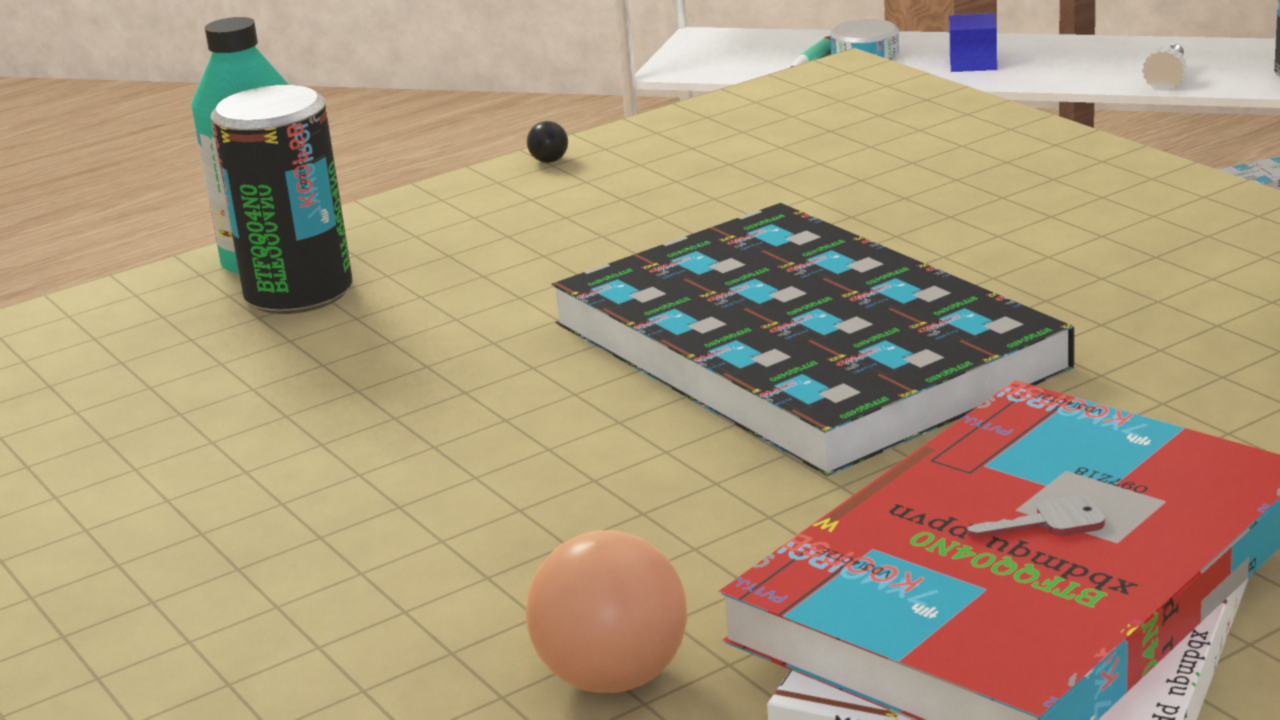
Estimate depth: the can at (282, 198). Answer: The can at (282, 198) is at a depth of 48.2 in.
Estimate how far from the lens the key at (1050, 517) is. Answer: The key at (1050, 517) appears at a camera distance of 34.9 in.
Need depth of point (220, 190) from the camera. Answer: The z-distance from the camera to point (220, 190) is 51.2 in.
